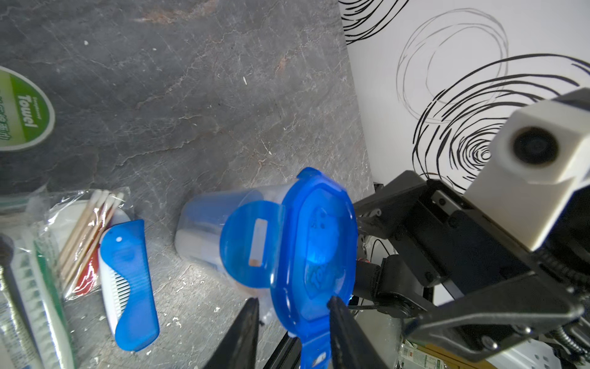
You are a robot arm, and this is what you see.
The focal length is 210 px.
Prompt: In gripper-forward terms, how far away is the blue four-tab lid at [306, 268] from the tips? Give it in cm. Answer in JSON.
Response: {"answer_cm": 1.5}

